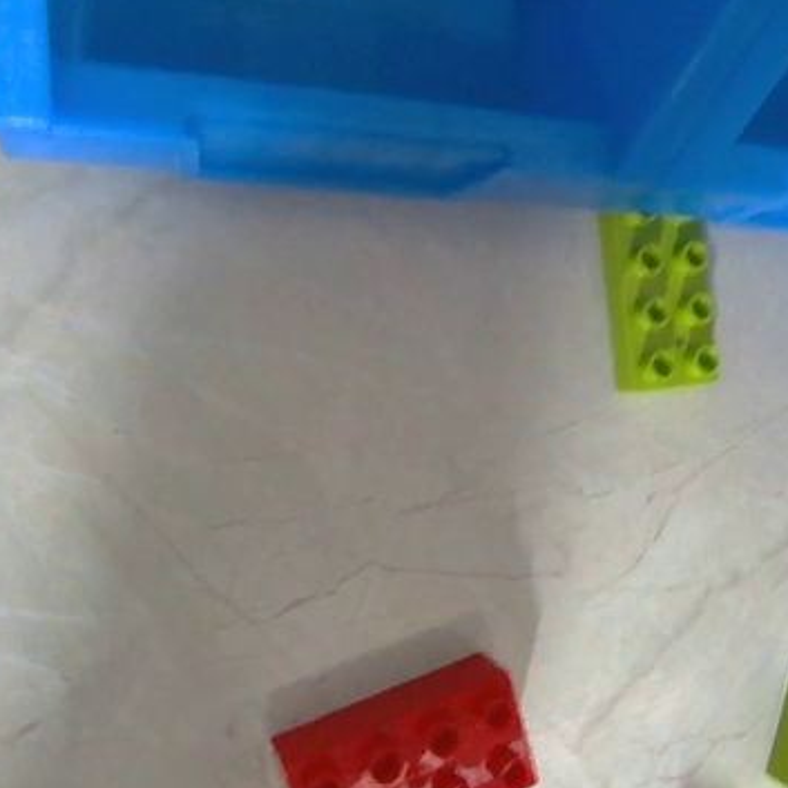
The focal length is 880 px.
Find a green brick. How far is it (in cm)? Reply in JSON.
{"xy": [661, 300], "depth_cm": 27.0}
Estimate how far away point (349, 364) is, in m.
0.246
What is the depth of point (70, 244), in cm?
22.6
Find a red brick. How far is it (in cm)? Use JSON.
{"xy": [405, 748], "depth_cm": 22.2}
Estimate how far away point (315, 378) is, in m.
0.243
